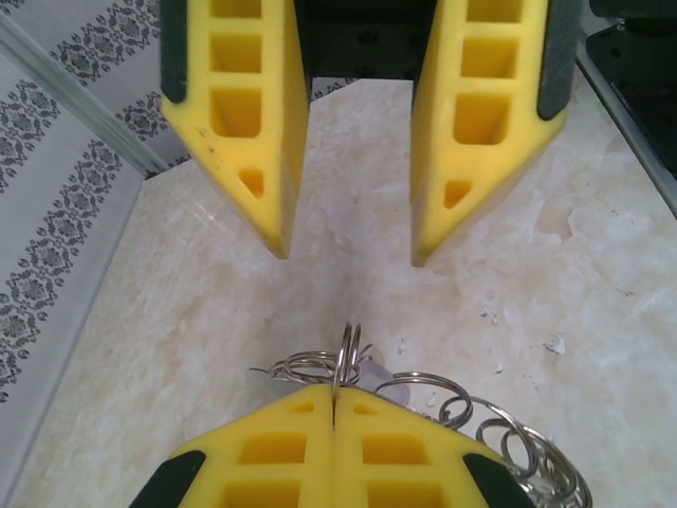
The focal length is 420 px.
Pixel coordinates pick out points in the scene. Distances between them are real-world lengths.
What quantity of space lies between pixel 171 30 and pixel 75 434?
0.549m

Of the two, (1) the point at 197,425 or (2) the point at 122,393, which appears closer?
(1) the point at 197,425

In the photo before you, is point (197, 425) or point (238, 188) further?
point (197, 425)

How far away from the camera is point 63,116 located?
72.3cm

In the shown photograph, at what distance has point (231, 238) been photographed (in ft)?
1.819

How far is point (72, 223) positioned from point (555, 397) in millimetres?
726

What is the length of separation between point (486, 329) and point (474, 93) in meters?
0.272

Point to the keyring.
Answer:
(349, 355)

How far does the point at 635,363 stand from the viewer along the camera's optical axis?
0.859 ft

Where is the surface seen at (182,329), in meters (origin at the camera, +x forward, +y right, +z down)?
(0.499, -0.179, 0.087)

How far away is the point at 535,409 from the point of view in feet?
0.901

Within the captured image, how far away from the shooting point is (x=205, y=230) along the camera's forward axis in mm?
595

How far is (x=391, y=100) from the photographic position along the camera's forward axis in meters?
0.551

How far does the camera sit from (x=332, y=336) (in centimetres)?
38.8

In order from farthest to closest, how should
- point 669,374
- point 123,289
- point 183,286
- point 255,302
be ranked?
point 123,289
point 183,286
point 255,302
point 669,374

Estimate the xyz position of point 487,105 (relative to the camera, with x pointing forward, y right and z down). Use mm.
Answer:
(82, 31, -30)

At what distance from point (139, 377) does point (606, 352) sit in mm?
470

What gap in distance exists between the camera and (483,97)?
0.081 meters
